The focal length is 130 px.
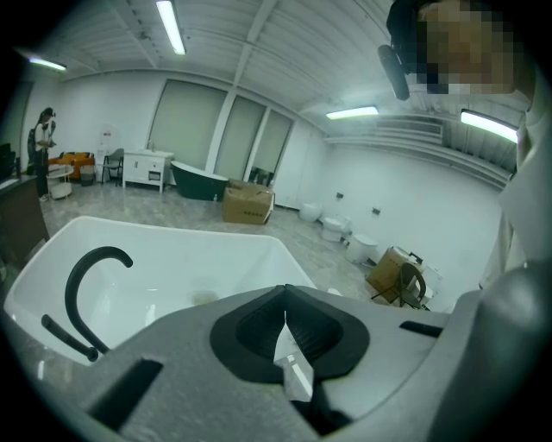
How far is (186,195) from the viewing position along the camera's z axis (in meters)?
2.397

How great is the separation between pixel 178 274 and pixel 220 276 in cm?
28.4

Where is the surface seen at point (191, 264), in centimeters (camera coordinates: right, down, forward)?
(-57.5, 28.1, 72.8)

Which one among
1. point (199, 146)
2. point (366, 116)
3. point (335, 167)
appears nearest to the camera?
point (366, 116)

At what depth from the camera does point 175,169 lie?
2.071 meters

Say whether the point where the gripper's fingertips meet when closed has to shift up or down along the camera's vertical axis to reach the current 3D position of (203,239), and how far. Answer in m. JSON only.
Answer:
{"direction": "down", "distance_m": 0.060}

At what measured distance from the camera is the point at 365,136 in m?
2.420

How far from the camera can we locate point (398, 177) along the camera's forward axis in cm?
215.8

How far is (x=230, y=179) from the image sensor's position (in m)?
2.841

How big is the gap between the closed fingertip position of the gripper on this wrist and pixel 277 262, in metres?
0.813

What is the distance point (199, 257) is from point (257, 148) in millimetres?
3338

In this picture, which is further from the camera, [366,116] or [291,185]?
[291,185]

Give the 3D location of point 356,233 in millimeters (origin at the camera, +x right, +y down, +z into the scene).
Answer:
(1916, 305, 2975)

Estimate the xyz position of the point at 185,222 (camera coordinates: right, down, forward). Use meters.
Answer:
(-1.404, 0.015, 1.686)

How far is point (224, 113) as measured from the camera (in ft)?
8.025

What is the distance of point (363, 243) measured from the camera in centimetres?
214.9

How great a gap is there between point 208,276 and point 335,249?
8.198 ft

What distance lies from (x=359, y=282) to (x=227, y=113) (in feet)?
14.456

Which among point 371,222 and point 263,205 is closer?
point 263,205

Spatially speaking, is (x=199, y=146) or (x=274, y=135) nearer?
(x=199, y=146)

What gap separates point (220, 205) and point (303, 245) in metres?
1.955

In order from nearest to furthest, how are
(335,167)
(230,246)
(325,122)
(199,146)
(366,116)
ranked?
(230,246), (366,116), (199,146), (325,122), (335,167)

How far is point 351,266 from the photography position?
2165 mm

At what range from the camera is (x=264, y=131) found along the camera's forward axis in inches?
122.19

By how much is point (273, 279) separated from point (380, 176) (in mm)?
3248

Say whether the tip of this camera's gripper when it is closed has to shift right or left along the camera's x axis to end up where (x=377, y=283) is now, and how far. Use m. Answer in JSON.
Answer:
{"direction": "right", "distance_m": 1.543}

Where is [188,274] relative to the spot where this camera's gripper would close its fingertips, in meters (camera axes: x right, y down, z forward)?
(-0.615, 0.298, 0.619)
